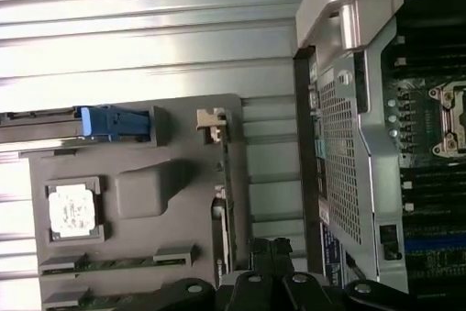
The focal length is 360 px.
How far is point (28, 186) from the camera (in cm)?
36.6
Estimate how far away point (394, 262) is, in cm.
20.1
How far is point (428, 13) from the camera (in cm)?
31.5
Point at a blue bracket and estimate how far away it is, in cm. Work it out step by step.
Pixel: (113, 122)
Edges: (115, 106), (115, 140)
Apparent span = 140 − 106 = 34 px
Real span ≈ 2.3 cm
Distance from the camera = focal length × real span / apparent span = 360 × 2.3 / 34 = 24.4 cm
